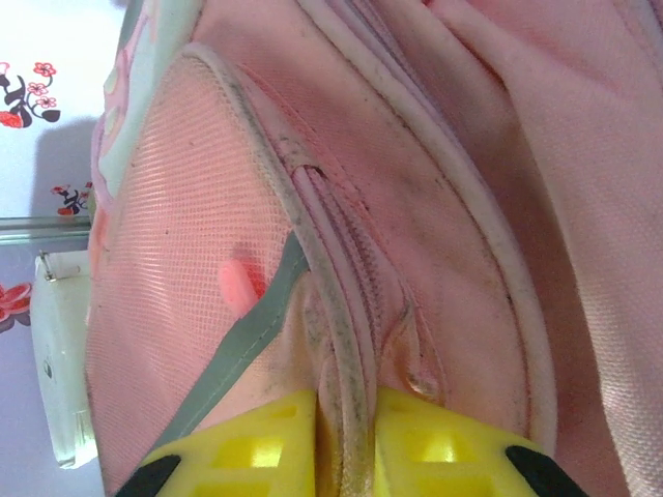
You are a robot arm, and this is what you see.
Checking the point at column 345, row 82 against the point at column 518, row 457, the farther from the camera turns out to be the point at column 345, row 82.
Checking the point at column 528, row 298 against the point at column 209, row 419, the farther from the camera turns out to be the point at column 209, row 419.
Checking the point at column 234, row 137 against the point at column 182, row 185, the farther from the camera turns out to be the point at column 182, row 185.
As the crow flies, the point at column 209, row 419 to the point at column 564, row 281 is 4.1 inches.
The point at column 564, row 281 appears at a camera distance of 3.9 inches.
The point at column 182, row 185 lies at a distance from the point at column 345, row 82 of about 2.4 inches.
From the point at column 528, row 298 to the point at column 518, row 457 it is 1.7 inches.
